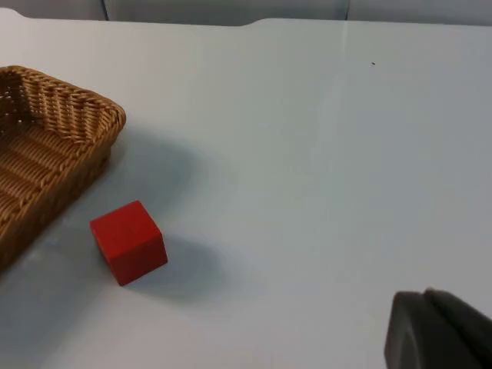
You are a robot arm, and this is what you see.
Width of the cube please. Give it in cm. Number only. 5.3
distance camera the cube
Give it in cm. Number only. 41.1
